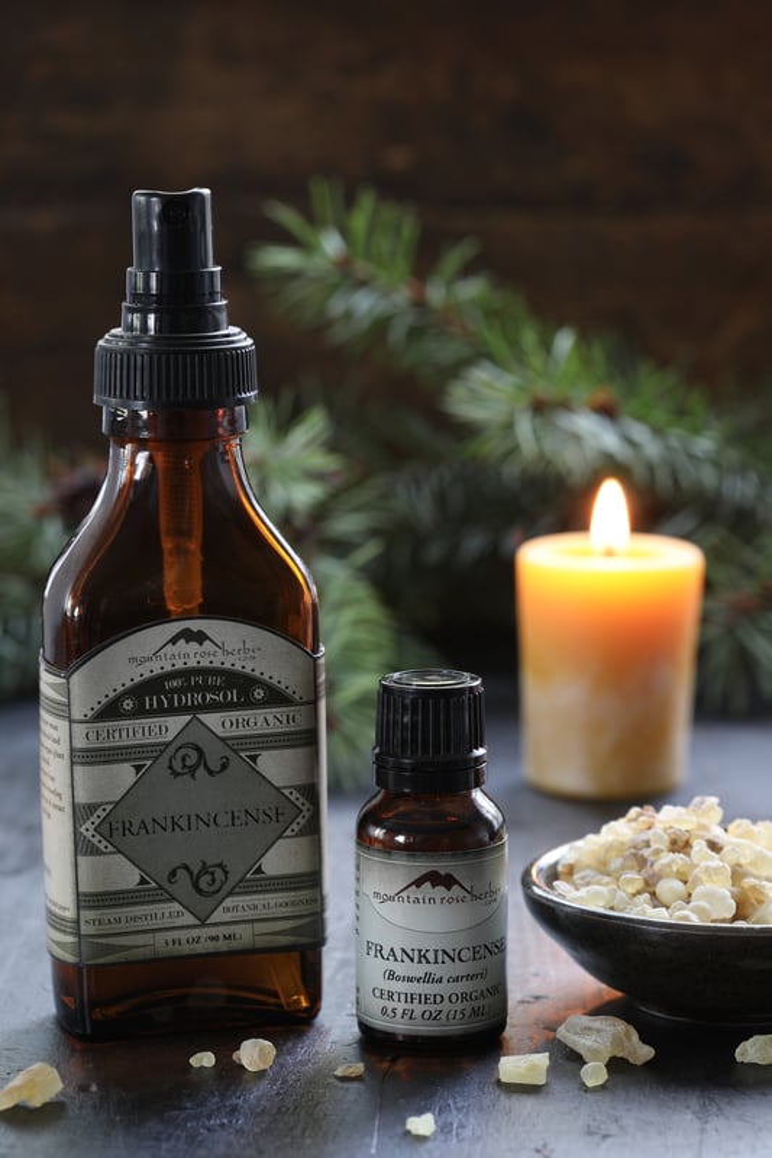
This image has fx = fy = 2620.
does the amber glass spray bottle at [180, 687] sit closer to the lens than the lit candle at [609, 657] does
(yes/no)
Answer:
Yes.
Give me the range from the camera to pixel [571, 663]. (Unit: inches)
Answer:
Around 25.5 in.
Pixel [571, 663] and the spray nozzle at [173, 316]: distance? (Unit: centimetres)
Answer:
Around 20.2 cm.
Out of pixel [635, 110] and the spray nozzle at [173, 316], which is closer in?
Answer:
The spray nozzle at [173, 316].
